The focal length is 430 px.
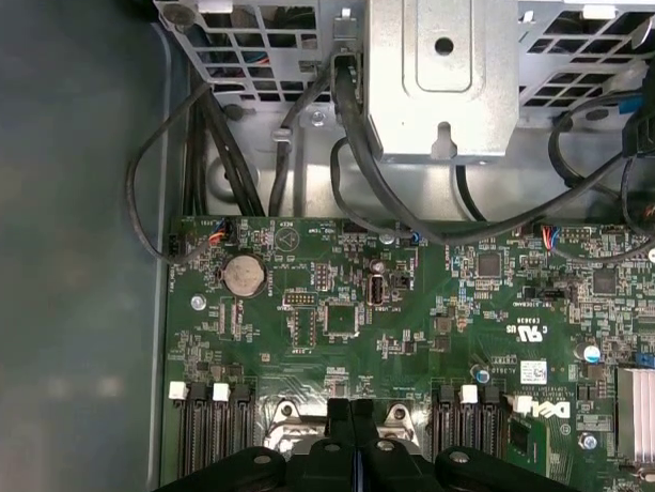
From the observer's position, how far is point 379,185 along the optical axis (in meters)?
0.157

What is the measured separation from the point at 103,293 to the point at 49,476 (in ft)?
0.205

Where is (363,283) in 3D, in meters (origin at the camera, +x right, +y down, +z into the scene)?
(0.018, 0.019, 0.214)

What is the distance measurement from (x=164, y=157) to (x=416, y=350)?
6.23 inches

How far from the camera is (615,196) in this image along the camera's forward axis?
8.20 inches

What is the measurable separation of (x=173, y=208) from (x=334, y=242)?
0.281 feet

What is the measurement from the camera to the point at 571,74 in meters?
0.189

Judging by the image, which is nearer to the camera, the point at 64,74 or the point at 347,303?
the point at 64,74

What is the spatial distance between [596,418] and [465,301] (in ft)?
0.284

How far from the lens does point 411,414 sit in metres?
0.208

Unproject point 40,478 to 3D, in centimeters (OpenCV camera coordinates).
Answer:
(-8.7, 7.1, 12.6)

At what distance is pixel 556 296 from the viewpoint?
0.662 ft

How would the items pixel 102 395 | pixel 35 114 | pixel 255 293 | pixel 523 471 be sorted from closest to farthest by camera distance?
pixel 523 471
pixel 35 114
pixel 102 395
pixel 255 293

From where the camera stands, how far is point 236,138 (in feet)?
0.780

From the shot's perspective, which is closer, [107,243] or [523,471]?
[523,471]

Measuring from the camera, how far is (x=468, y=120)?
0.135 metres

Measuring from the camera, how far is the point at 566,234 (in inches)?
8.41

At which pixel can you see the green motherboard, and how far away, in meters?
[415,357], 0.210 meters
